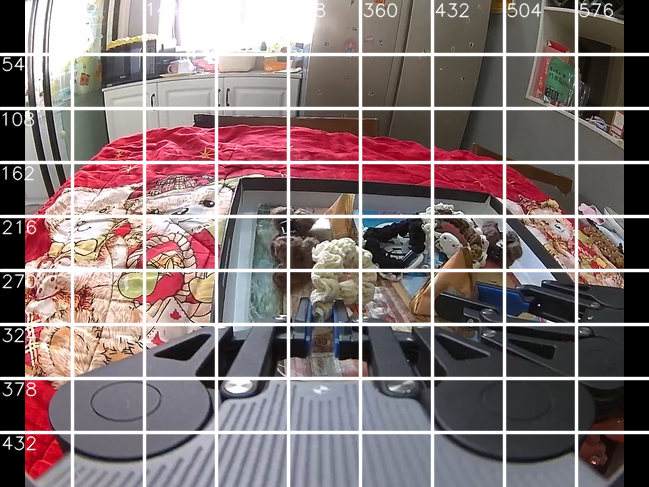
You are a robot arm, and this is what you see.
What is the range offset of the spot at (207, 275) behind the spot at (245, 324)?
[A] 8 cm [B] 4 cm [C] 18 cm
B
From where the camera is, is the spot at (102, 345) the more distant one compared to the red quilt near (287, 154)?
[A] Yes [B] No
B
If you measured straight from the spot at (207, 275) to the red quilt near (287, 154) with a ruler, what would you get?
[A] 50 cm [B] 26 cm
B
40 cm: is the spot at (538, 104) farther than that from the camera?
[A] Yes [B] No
A
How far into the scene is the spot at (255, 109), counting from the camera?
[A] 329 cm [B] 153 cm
B
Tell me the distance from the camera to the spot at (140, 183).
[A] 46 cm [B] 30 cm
B
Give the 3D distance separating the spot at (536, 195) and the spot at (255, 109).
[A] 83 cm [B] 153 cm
B
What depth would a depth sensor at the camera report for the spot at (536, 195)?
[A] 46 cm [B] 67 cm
A
